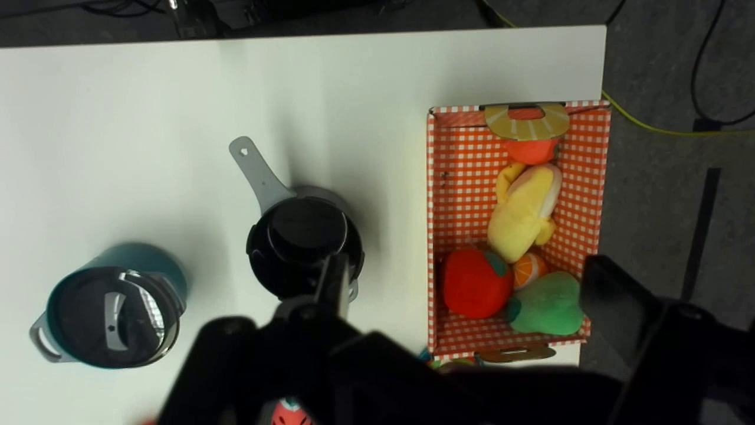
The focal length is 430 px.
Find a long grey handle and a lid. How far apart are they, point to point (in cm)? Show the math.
Long grey handle: at (271, 192), depth ≈ 42.1 cm
Lid: at (114, 313), depth ≈ 40.9 cm
Offset in the image plane ≈ 18.5 cm
Depth offset = 42.1 − 40.9 = 1.2 cm
Straight-line distance = √(offset in the image plane² + depth offset²) = √(18.5² + 1.2²) = 18.5 cm
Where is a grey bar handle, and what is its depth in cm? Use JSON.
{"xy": [56, 358], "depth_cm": 43.5}
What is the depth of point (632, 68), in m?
1.280
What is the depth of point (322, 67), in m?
0.465
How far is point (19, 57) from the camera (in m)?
0.429
